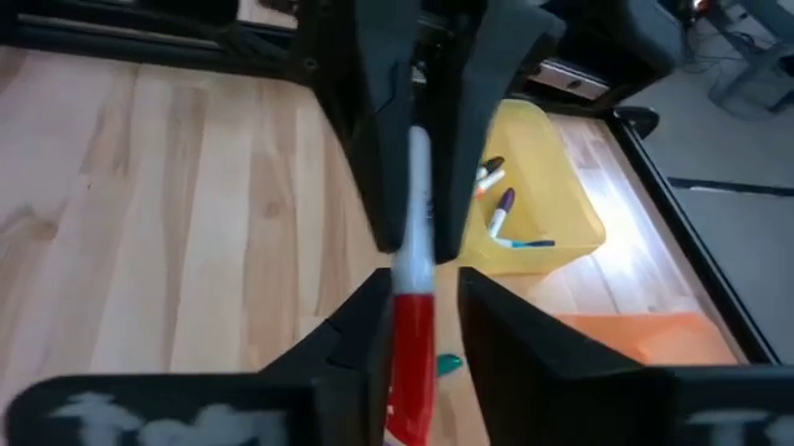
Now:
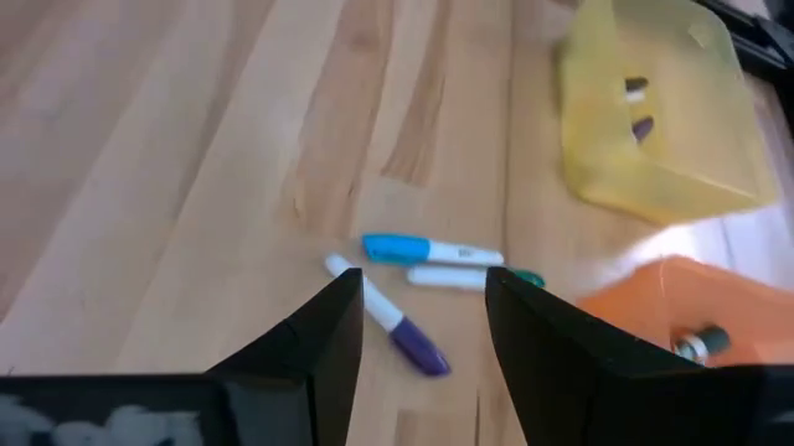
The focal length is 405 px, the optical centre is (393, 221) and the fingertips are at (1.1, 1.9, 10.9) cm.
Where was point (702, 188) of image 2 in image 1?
[552, 251]
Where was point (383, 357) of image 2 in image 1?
out of view
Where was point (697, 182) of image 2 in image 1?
[547, 251]
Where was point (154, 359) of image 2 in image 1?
out of view
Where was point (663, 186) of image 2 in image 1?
[523, 257]
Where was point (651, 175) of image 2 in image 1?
[513, 255]
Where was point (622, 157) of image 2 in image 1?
[487, 249]
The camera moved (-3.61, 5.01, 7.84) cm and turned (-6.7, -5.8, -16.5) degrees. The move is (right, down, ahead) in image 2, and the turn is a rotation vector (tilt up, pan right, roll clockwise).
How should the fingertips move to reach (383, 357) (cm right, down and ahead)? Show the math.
In image 1: out of view, so can't triangulate
Depth by eye ≈ 21.0 cm
Right of the camera = (x − centre x) × depth / focal length = (383 − 393) × 21.0 / 405 = -0.5 cm
Down from the camera = (y − centre y) × depth / focal length = (357 − 221) × 21.0 / 405 = 7.1 cm
From the fingertips = (right, down, depth) − fingertips = (-0.5, 7.1, 21.0) − (1.1, 1.9, 10.9) = (-1.6, 5.2, 10.1) cm
Is that point where the fingertips would close? no
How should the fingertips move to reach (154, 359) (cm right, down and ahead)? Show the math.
In image 1: out of view, so can't triangulate
Depth by eye ≈ 17.7 cm
Right of the camera ≈ -10.6 cm
Down from the camera ≈ 6.1 cm
From the fingertips = (right, down, depth) − fingertips = (-10.6, 6.1, 17.7) − (1.1, 1.9, 10.9) = (-11.7, 4.2, 6.8) cm
Is that point where the fingertips would close? no
